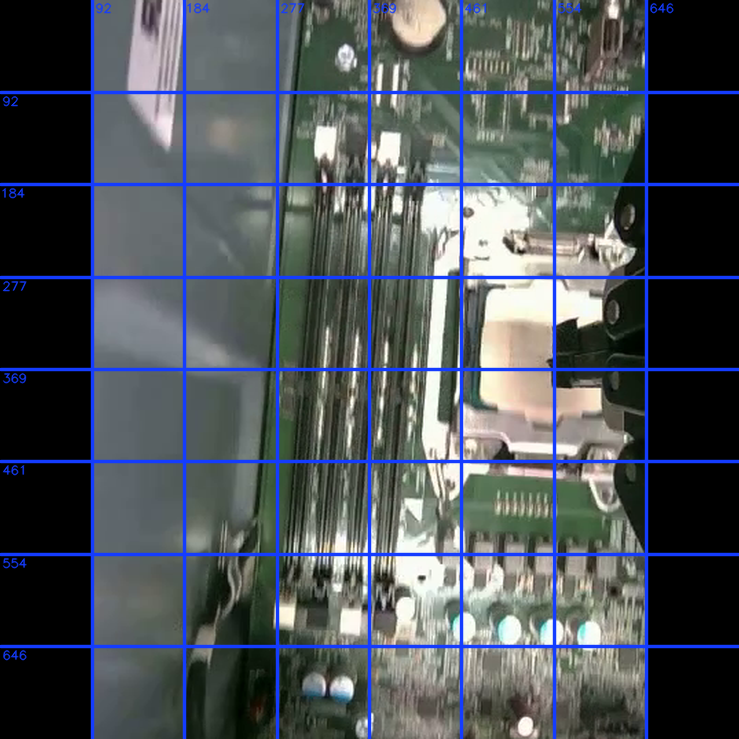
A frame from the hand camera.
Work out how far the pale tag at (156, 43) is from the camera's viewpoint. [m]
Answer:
0.080
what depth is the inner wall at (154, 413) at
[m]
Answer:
0.098
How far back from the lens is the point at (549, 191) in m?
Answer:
0.197
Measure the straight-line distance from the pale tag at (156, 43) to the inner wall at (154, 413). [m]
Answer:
0.059
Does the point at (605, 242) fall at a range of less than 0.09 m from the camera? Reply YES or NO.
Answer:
NO.
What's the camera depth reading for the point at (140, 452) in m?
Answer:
0.094
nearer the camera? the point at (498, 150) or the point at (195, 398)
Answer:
point at (195, 398)
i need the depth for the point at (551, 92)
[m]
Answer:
0.200
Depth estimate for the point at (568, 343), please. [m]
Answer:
0.150
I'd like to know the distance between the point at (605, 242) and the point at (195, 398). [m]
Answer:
0.149
